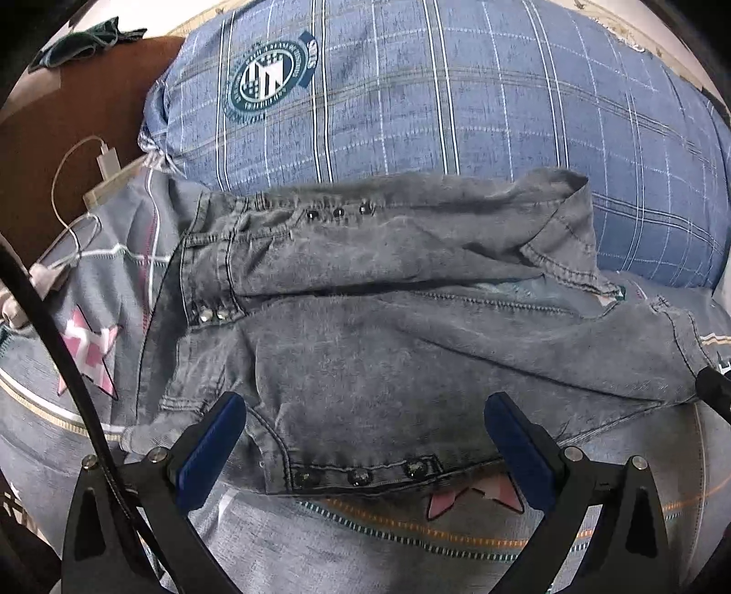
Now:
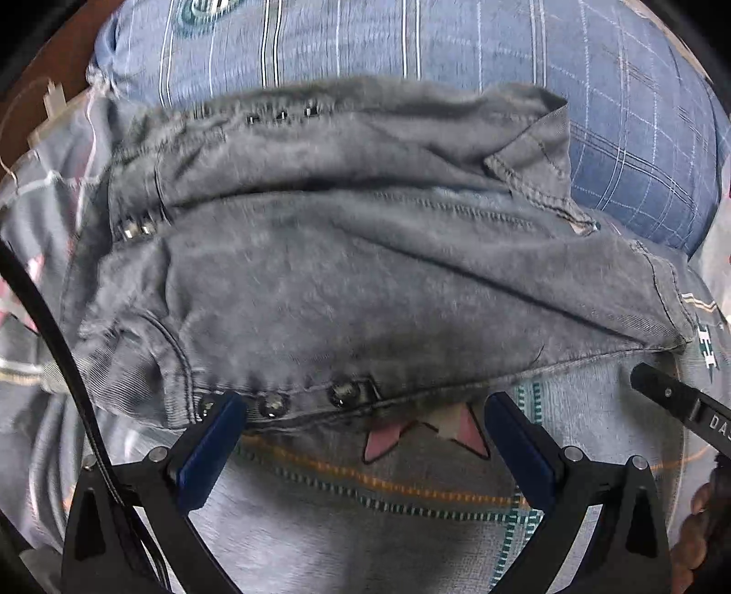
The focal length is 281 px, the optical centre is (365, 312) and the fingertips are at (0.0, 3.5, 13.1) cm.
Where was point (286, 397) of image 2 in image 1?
[369, 471]
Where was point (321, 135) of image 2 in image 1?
[379, 240]
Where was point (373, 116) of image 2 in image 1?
[420, 213]
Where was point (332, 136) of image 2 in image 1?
[389, 242]
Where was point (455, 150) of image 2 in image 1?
[494, 245]
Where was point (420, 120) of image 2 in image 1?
[462, 216]
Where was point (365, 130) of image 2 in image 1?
[416, 234]
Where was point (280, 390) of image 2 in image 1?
[364, 466]
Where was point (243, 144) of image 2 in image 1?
[308, 243]
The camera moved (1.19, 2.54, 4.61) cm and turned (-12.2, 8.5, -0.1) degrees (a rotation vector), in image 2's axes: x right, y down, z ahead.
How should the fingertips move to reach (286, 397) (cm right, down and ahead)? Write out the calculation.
Same point in image 1: (369, 471)
Lens distortion: too large to triangulate
Depth ~ 13.6 cm
Right of the camera ~ -4.1 cm
Down from the camera ~ 4.3 cm
Offset = (right, down, depth) - fingertips = (-4.1, 4.3, 13.6) - (0.0, 3.5, 13.1) = (-4.1, 0.8, 0.5) cm
Between the fingers? maybe
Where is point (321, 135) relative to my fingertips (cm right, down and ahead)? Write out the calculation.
Same point in image 1: (379, 240)
Lens distortion: too large to triangulate
Depth ~ 24.0 cm
Right of the camera ~ -4.4 cm
Down from the camera ~ -17.8 cm
Offset = (right, down, depth) - fingertips = (-4.4, -17.8, 24.0) - (0.0, 3.5, 13.1) = (-4.4, -21.3, 10.9) cm
Between the fingers? no
